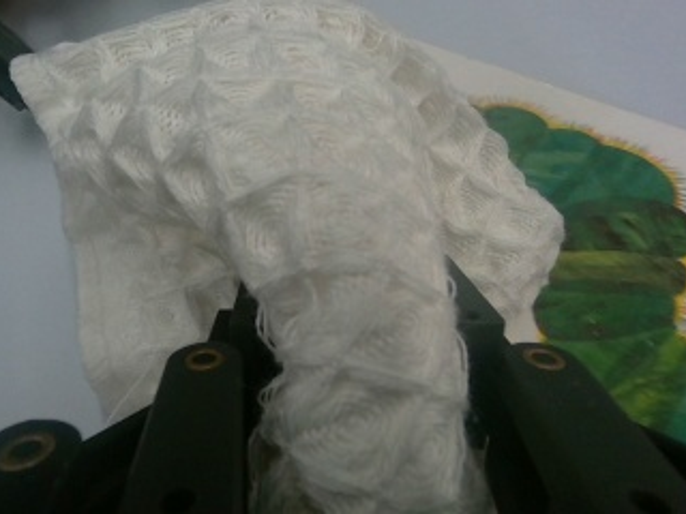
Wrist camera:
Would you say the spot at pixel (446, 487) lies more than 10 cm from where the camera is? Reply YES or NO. NO.
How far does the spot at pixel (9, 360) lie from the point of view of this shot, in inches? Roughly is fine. Approximately 5 in.
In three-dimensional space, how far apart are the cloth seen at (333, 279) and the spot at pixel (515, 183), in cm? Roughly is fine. Approximately 7 cm.
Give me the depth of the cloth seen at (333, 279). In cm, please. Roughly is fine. Approximately 7 cm.
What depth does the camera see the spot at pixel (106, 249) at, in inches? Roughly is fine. Approximately 4 in.
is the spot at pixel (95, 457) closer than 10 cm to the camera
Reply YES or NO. YES.
